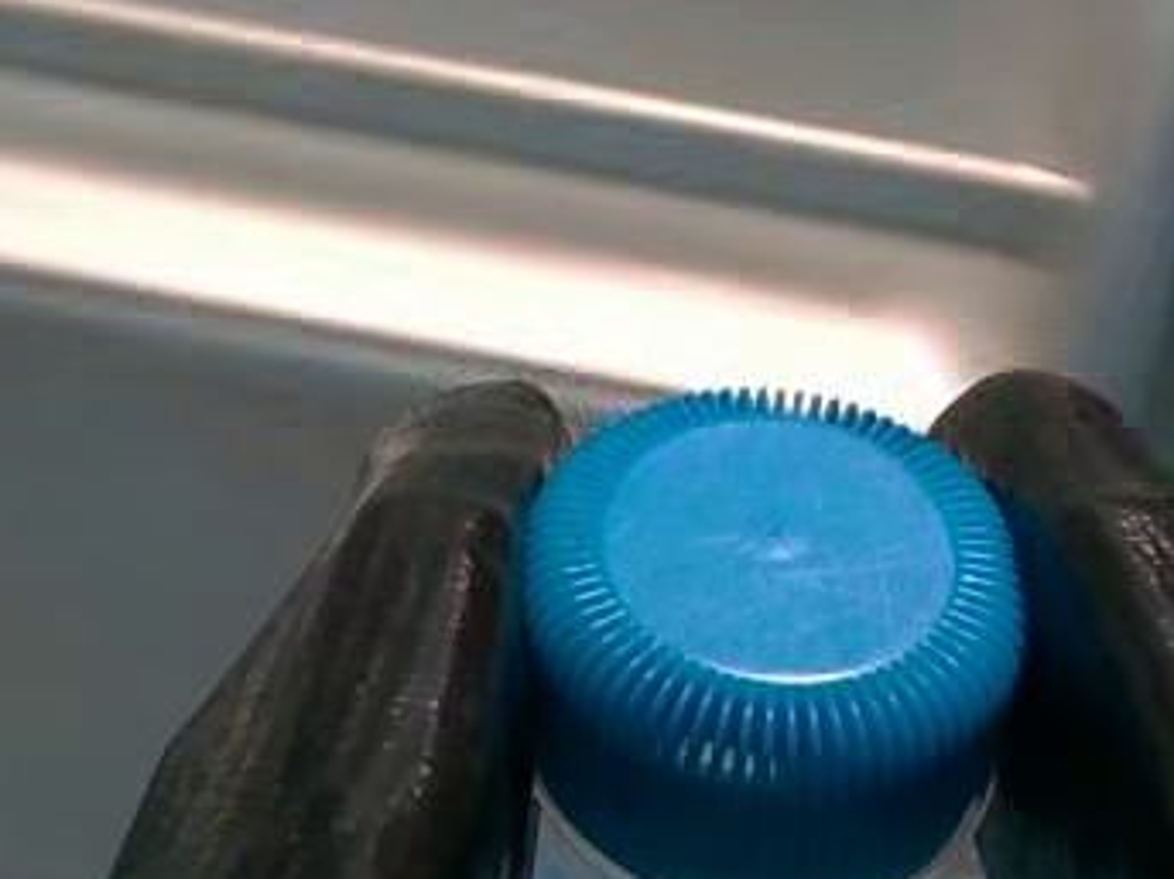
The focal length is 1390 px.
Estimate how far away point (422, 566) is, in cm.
7.1
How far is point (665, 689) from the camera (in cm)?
7.1
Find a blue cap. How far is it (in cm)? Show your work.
Position in the image: (771, 586)
Edge pixels: (535, 653), (1018, 653)
Apparent span = 1018 − 535 = 483 px
Actual span ≈ 2.6 cm
Distance = focal length × actual span ÷ apparent span = 1390 × 2.6 ÷ 483 = 7.5 cm
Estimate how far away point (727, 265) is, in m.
0.240
